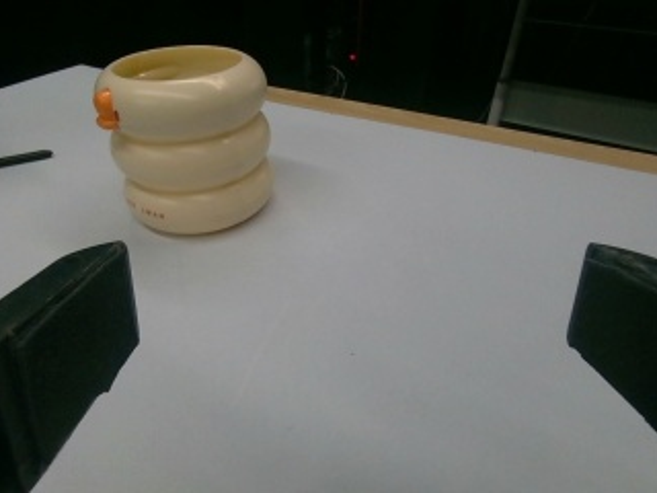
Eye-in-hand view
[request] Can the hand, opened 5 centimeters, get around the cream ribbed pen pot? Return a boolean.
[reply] False
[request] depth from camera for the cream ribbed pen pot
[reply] Approximately 23.3 centimeters.
